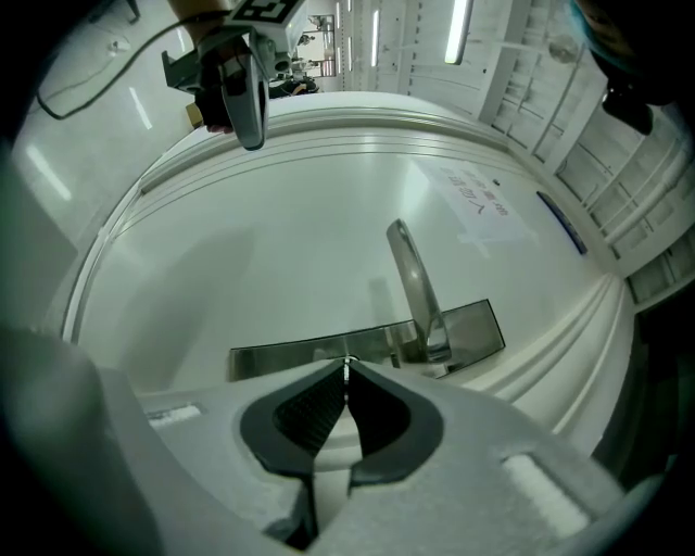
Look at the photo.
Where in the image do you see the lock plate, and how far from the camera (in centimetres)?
(292,356), 15.5cm

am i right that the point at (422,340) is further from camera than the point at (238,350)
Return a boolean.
False

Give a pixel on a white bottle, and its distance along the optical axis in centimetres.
I can't see the white bottle here.

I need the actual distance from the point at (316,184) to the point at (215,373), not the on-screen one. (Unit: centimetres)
35.4cm

